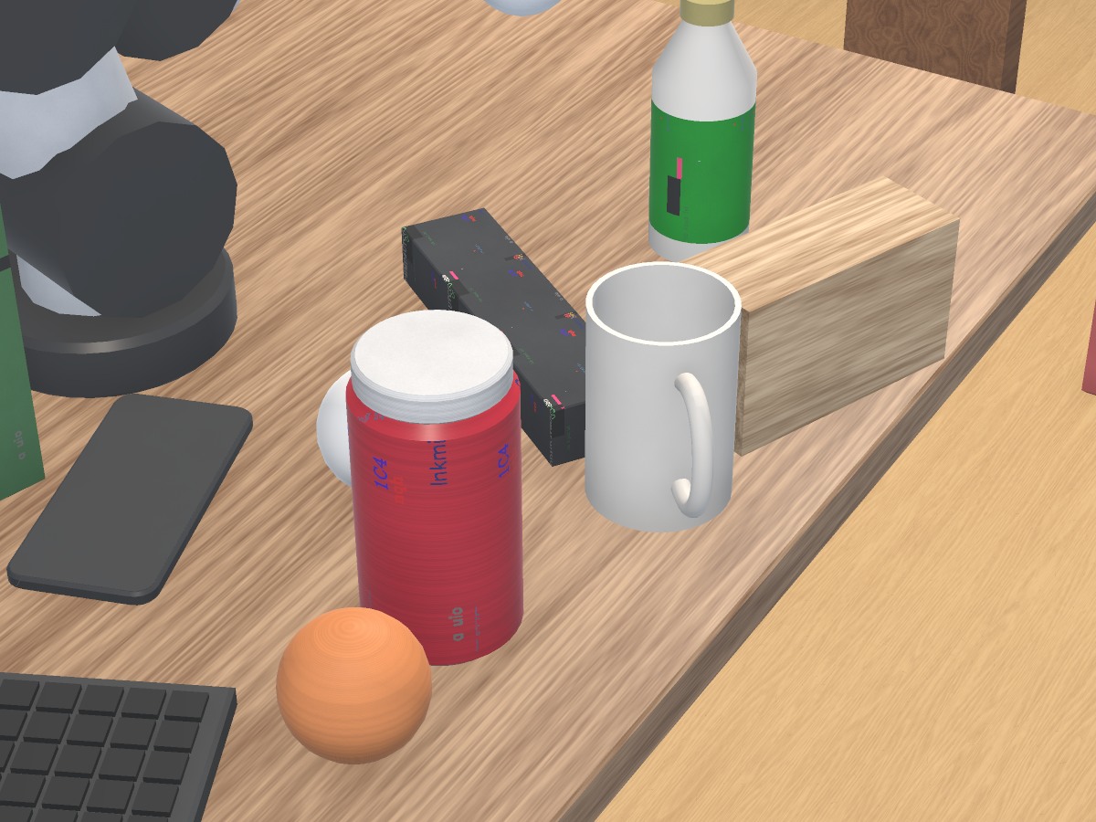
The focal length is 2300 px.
Relative to the camera, is the phone seen at x=131, y=500 farther off than the ball seen at x=353, y=685? Yes.
I need to know: is the box seen at x=520, y=307 over 2 m from the camera? No.
What's the depth to the mug seen at x=660, y=395 in meters? A rough figure will do. Number only. 1.08
Which lies at the greater depth: point x=949, y=9 or point x=177, y=299? point x=949, y=9
